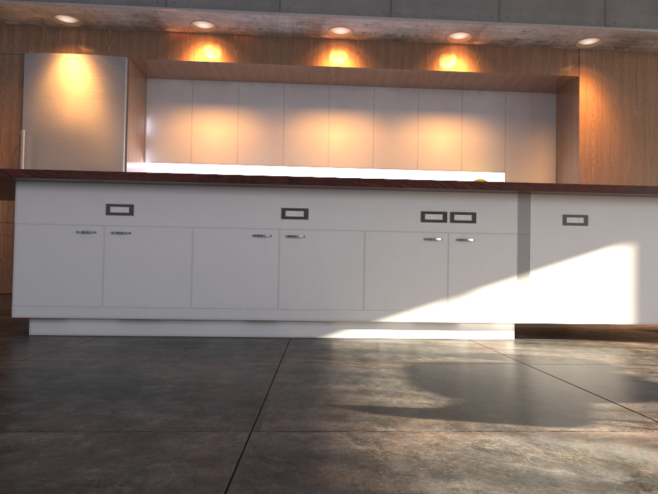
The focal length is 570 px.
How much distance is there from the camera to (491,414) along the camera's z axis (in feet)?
5.33

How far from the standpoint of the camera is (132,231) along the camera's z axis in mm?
3388

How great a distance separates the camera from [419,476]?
1111 mm

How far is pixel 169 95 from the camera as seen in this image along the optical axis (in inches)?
238

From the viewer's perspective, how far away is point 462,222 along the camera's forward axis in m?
3.51

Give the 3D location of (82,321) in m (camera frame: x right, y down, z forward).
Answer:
(-1.62, 0.37, 3.41)

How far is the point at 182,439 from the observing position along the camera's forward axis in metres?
1.33

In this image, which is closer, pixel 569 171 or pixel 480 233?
pixel 480 233

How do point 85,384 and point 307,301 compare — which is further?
point 307,301

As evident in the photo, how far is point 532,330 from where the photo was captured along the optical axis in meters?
4.17

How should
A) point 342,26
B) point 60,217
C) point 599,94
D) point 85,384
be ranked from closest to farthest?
point 85,384 < point 60,217 < point 342,26 < point 599,94

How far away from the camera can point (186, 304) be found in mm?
3395

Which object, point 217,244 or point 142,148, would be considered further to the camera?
point 142,148

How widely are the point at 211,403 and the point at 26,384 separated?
0.72 metres

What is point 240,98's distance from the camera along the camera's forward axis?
240 inches

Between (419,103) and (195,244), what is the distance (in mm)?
3641

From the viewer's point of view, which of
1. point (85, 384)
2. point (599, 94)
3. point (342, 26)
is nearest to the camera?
point (85, 384)

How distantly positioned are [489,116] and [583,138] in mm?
1033

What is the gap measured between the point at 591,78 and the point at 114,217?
4.79 m

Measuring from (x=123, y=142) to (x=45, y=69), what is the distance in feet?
3.26

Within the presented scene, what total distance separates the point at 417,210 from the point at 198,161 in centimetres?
335

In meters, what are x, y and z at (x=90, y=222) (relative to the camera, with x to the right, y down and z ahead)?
(-1.56, -0.22, 3.37)

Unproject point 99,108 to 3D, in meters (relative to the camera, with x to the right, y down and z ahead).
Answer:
(-2.41, -1.43, 5.40)
